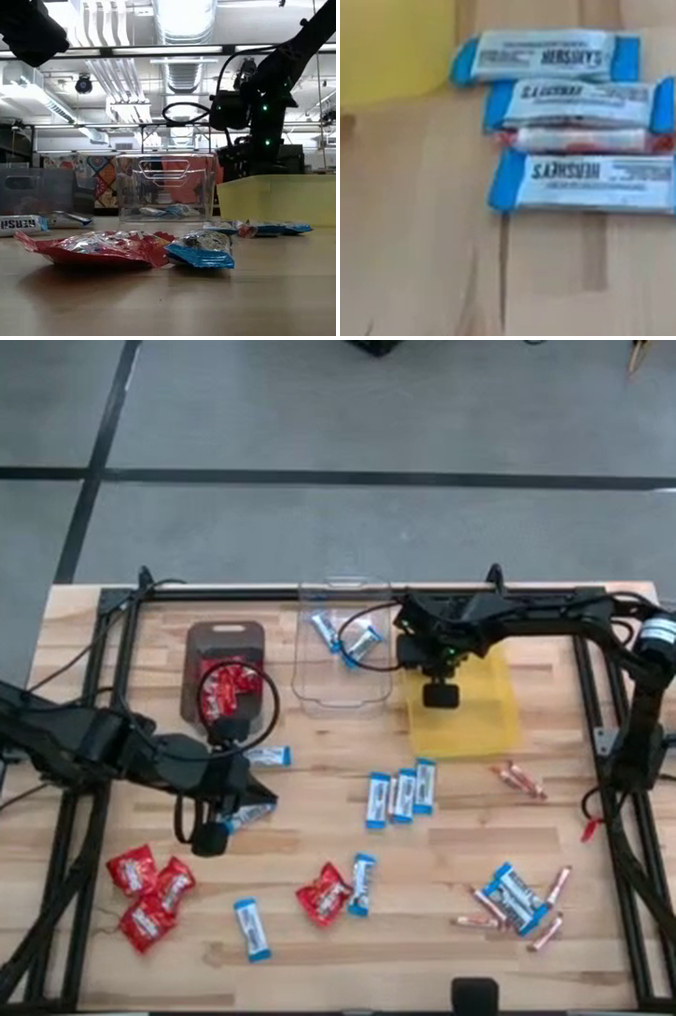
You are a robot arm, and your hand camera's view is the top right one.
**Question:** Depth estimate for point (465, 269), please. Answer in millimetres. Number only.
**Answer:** 333

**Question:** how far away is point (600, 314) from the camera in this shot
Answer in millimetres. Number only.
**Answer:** 305

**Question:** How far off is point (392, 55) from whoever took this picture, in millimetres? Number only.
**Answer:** 381

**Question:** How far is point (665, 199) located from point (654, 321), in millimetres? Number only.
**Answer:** 55

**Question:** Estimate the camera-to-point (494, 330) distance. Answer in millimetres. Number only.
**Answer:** 313

